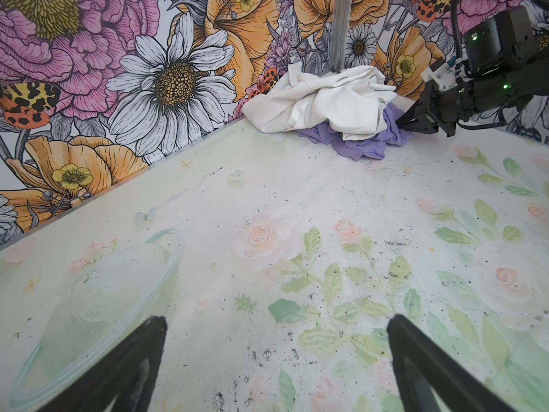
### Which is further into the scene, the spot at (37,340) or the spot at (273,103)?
the spot at (273,103)

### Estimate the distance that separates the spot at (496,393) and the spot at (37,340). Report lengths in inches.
23.2 in

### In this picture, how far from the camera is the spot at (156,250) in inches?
16.2 in

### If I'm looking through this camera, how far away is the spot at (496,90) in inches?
13.8 in

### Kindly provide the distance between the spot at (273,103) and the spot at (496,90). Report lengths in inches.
15.9 in

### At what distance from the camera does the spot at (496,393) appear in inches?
10.2 in

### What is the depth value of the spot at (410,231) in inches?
15.3 in

